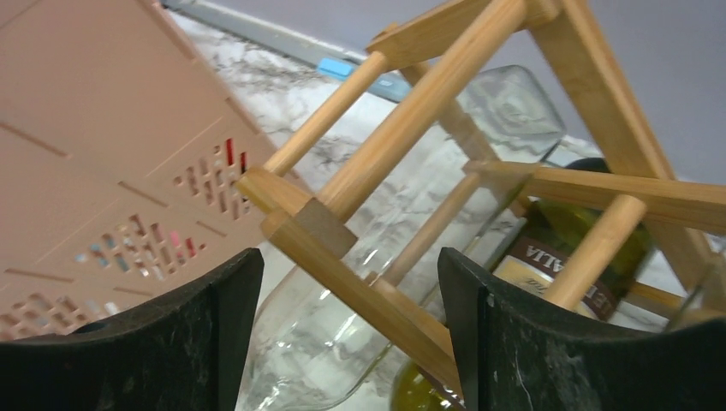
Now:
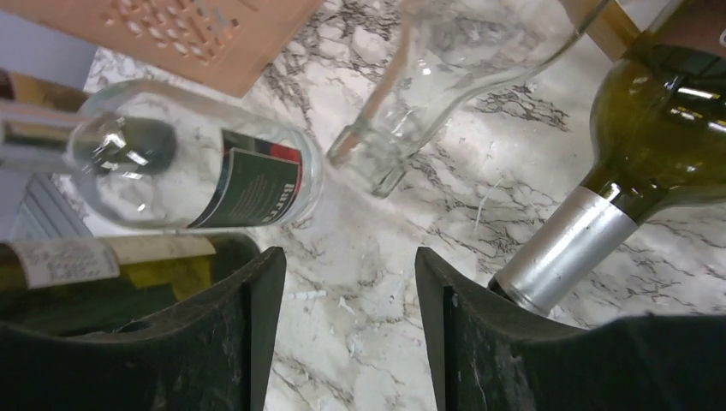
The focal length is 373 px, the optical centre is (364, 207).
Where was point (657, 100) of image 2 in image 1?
out of view
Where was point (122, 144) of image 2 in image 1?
out of view
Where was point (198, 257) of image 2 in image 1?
out of view
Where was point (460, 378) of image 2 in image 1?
on the gripper
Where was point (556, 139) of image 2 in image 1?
out of view
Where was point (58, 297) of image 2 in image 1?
moved
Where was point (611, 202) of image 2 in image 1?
out of view
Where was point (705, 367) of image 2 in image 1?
on the gripper
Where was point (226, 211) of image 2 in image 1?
out of view
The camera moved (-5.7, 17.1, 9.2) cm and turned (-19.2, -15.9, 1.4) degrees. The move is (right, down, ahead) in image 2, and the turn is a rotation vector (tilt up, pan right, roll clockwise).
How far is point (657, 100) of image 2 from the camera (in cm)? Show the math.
Same point in image 1: out of view, so can't triangulate
Depth ≈ 13.9 cm
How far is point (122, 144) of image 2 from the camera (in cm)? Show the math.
Same point in image 1: out of view, so can't triangulate
Depth ≈ 19.2 cm
